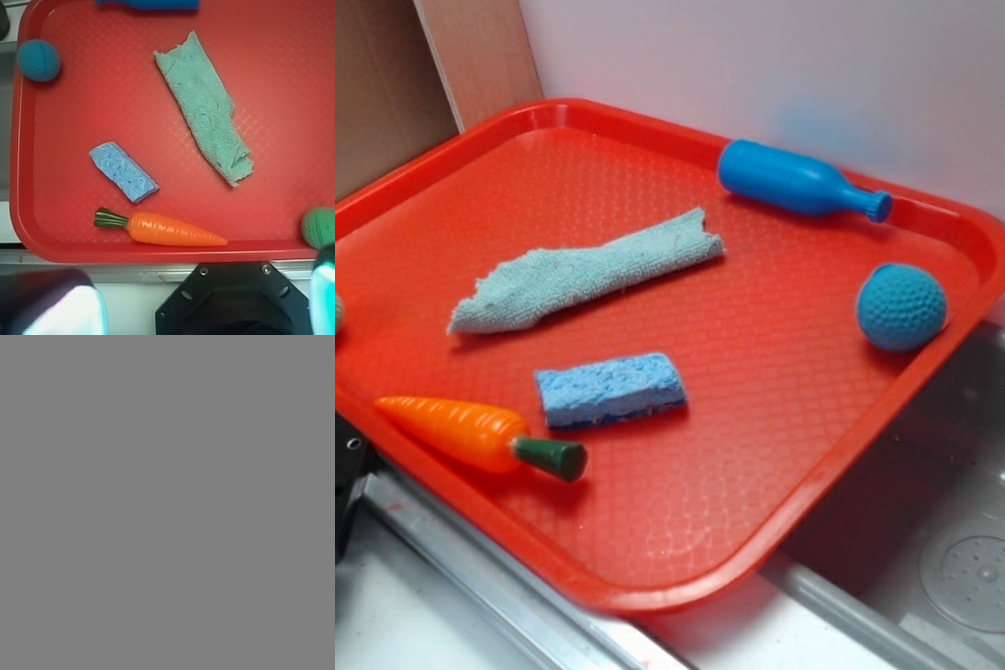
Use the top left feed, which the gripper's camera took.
> Would you say the blue ball at (40, 60) is wider than 0.8 inches?
Yes.
> what is distance of the blue ball at (40, 60) to the camera
Answer in inches.
About 10.7 inches.
